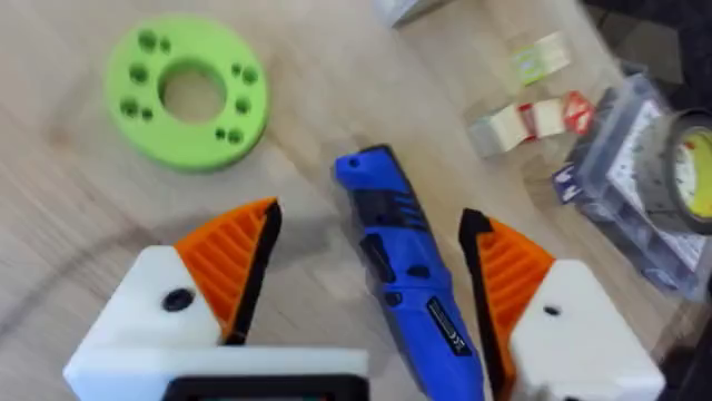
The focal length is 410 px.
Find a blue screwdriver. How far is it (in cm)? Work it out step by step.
Position in the image: (403, 273)
Endpoints: (380, 290), (445, 266)
Apparent size = √((445 − 380)² + (290 − 266)²) = 69 px
Physical size ≈ 4.3 cm
Distance = focal length × physical size ÷ apparent size = 410 × 4.3 ÷ 69 = 25.6 cm
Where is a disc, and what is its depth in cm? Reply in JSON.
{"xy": [187, 91], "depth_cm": 25.0}
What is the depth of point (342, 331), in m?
0.29
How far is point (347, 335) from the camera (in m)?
0.29
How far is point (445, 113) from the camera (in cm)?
32.8
